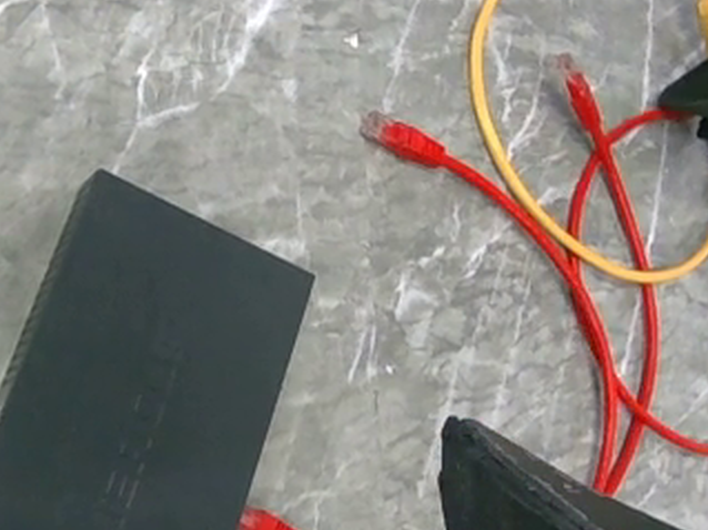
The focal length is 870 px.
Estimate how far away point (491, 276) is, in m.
0.43
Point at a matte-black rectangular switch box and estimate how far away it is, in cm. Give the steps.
Location: (98, 517)
Opposite edges: (6, 374), (259, 458)
Span in the image = sqrt((259 - 6)**2 + (458 - 374)**2) = 267 px
Actual span ~ 10.1 cm
Depth = focal length * actual span / span in the image = 870 * 10.1 / 267 = 32.9 cm
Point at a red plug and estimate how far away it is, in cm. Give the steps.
Location: (380, 129)
Opposite edges: (363, 120), (444, 161)
Span in the image = sqrt((444 - 363)**2 + (161 - 120)**2) = 91 px
Actual span ~ 4.5 cm
Depth = focal length * actual span / span in the image = 870 * 4.5 / 91 = 43.0 cm
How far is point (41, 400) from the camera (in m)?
0.30
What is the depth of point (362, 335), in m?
0.40
